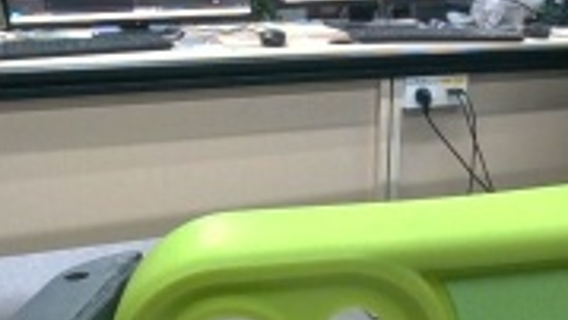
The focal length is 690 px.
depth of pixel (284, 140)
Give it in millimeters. 1684 millimeters.
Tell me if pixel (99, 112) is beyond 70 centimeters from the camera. Yep.
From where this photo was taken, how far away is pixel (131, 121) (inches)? 62.3 inches.
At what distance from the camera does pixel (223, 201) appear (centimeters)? 170.9 centimeters.
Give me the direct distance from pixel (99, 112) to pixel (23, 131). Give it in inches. 6.3 inches.
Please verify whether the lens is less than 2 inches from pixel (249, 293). Nope.
